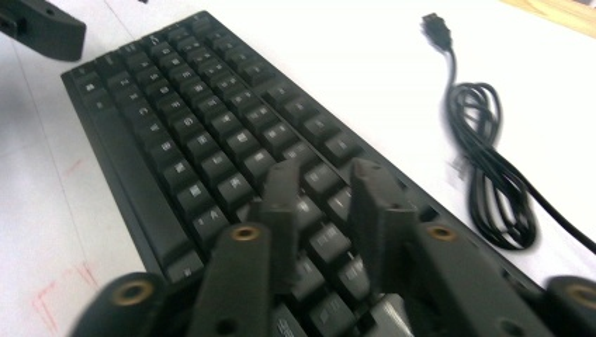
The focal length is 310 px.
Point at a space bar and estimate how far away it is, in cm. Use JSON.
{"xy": [158, 221], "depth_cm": 15.0}
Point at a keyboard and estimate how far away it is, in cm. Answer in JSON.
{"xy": [196, 115], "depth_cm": 19.6}
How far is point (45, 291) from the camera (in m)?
0.151
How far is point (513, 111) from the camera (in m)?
0.206
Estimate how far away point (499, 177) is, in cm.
15.8
